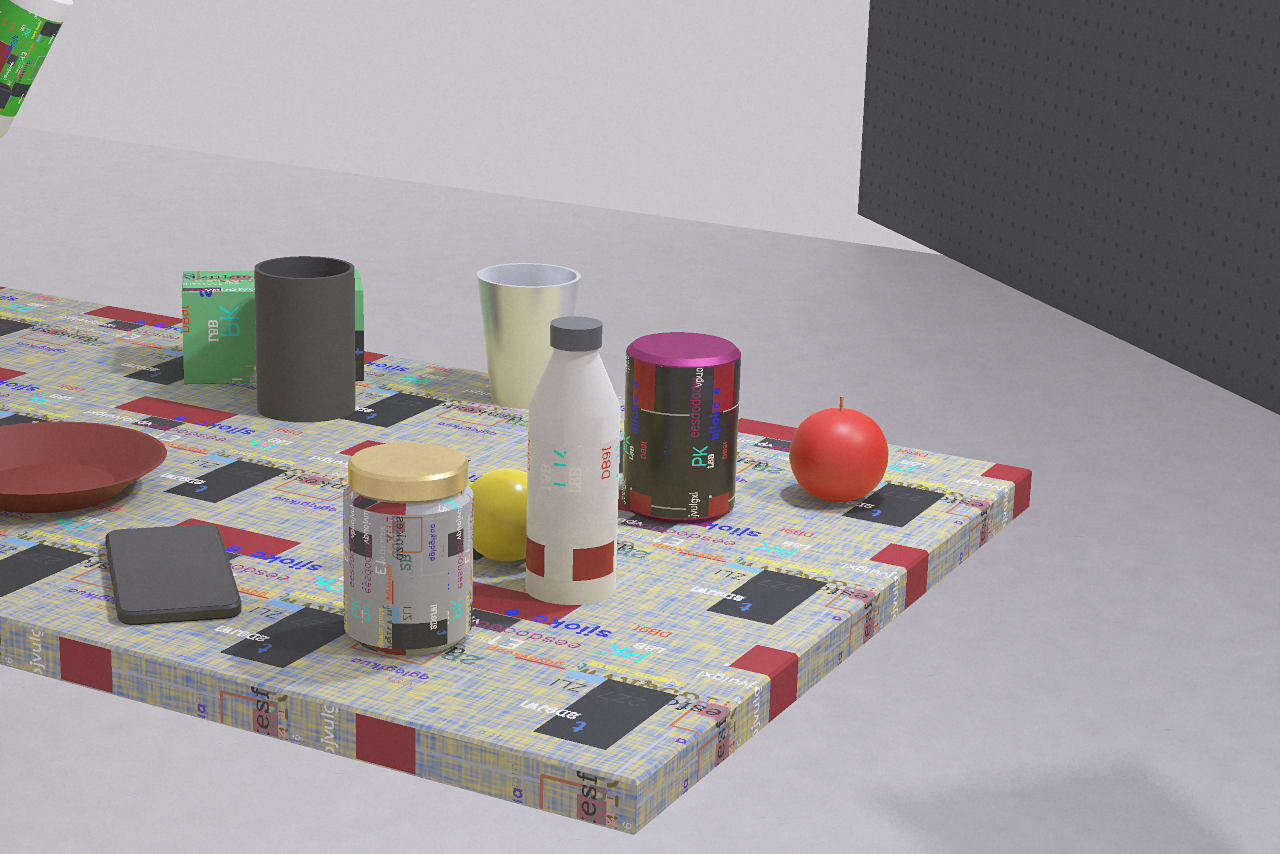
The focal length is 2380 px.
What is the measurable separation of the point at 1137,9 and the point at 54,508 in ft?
13.337

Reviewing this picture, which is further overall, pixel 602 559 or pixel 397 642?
pixel 602 559

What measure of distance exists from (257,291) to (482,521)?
36.9 cm

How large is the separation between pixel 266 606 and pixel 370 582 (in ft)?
0.346

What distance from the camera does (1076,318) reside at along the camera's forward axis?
551.9cm

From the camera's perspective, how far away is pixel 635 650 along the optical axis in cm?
132.3

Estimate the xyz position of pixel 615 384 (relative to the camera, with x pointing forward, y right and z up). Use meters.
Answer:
(4.874, -0.050, 0.087)

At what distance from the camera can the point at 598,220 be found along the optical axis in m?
6.402

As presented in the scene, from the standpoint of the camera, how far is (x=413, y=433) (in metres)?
1.699

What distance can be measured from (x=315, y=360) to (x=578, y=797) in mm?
607

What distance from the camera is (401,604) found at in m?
1.291

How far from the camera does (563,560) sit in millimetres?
1378

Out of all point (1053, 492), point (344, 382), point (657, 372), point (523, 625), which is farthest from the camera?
point (1053, 492)

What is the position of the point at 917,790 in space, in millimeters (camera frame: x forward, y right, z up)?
(3086, 361, -472)

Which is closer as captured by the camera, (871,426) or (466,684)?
(466,684)

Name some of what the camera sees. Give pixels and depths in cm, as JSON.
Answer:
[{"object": "bottle", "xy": [573, 471], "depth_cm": 136.2}, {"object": "ball", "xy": [500, 514], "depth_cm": 142.1}]

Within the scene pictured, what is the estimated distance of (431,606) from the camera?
1.296 m

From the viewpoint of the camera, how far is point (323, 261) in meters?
1.750
